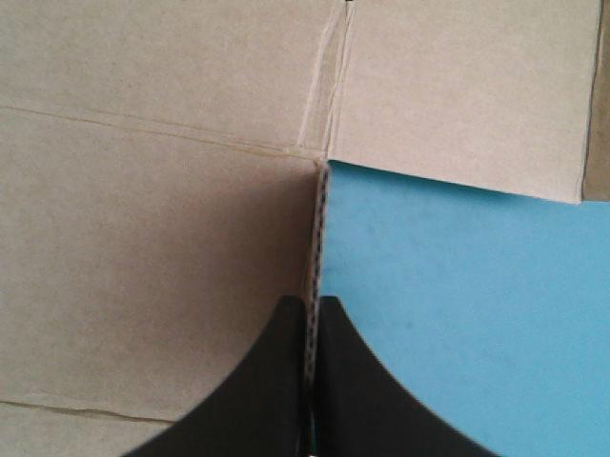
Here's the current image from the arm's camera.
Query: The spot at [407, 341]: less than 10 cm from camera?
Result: No
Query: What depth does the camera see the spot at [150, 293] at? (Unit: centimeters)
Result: 17.8
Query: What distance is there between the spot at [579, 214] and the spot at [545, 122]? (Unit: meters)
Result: 0.047
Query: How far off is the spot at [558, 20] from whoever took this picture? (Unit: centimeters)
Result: 20.8
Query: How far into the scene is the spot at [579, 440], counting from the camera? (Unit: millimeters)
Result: 216
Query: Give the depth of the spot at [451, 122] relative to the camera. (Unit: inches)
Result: 7.9
